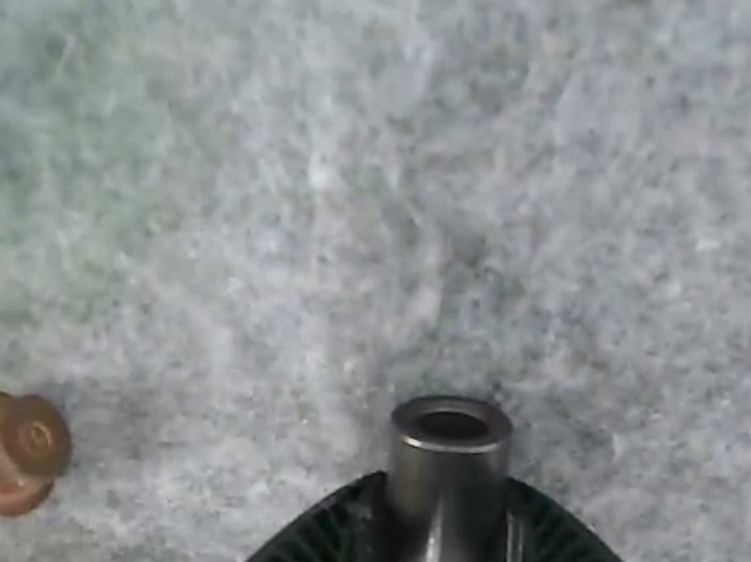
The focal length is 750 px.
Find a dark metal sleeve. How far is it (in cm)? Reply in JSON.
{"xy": [447, 478], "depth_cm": 10.6}
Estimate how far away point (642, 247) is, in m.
0.11
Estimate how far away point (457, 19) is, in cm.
10.0
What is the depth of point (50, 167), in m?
0.11
